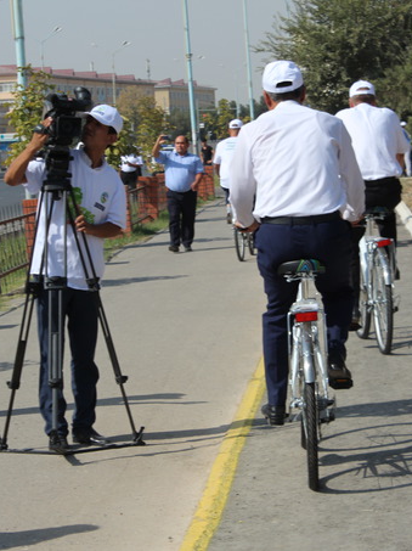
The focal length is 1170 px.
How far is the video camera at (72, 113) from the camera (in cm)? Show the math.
Endpoints: (74, 89), (74, 142)
Real span ≈ 29.1 cm
Span in pixels = 142 - 89 = 53 px
Depth = focal length * real span / span in pixels = 1170 * 29.1 / 53 = 642.4 cm
